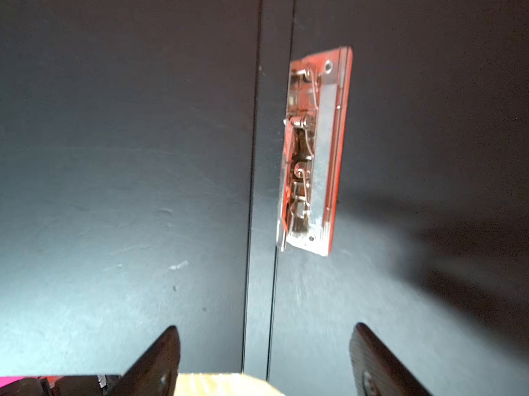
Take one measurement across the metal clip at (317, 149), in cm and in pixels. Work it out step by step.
Real size ≈ 3.3 cm
Endpoints: (283, 145), (342, 152)
Apparent size = √((342 − 283)² + (152 − 145)²) = 59 px
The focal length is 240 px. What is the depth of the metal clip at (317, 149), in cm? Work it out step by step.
Depth = focal length × real size / apparent size = 240 × 3.3 / 59 = 13.4 cm
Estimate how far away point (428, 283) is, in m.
0.104
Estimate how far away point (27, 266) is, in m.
0.154
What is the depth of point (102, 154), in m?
0.142
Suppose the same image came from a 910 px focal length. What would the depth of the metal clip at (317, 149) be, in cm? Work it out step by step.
Depth = focal length × real size / apparent size = 910 × 3.3 / 59 = 50.9 cm
